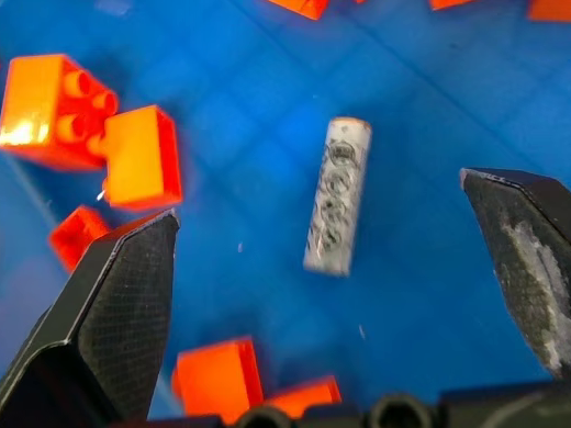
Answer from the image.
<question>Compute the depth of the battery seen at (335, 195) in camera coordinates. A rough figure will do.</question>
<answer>It's 13 centimetres away.</answer>
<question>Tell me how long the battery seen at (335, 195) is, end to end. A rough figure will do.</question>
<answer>5 centimetres.</answer>
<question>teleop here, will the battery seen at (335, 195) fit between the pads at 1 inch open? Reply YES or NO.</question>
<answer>YES</answer>
